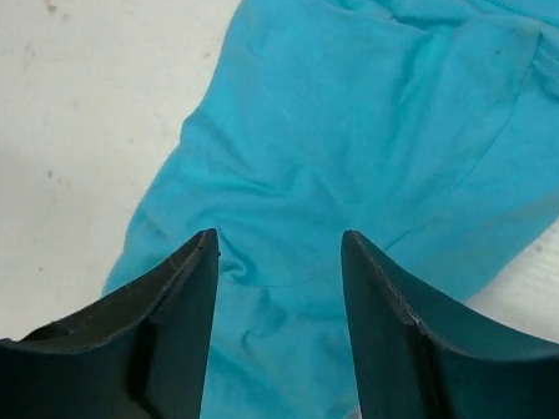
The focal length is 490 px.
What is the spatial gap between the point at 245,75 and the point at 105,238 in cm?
13.6

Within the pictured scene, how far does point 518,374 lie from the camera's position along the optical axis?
0.043 m

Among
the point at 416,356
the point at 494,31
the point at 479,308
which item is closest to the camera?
the point at 416,356

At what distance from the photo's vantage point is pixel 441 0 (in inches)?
9.33

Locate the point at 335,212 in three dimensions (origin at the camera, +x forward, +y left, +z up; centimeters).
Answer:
(25.1, -2.8, -0.1)

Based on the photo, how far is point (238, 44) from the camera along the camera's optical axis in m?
0.273

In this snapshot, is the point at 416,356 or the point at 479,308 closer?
the point at 416,356

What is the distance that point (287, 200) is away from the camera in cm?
25.6

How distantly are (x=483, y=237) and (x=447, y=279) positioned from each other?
0.025m

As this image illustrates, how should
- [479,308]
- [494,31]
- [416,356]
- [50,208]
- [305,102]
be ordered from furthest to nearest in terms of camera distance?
1. [50,208]
2. [305,102]
3. [479,308]
4. [494,31]
5. [416,356]

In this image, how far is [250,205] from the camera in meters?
0.262

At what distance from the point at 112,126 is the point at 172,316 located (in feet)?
0.827

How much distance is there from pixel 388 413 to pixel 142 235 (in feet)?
0.733

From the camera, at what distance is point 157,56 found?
0.307 metres

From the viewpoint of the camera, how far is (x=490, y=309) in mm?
233

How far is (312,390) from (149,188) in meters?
0.144

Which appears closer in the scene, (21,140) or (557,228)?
(557,228)

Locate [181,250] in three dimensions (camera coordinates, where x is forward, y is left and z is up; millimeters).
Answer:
(128, 25, -10)

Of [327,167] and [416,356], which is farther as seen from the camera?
[327,167]

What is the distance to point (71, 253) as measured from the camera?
0.319m

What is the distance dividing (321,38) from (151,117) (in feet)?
0.391

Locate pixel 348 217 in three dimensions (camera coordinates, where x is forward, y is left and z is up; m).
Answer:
(0.249, -0.035, -0.004)

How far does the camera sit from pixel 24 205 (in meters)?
0.336
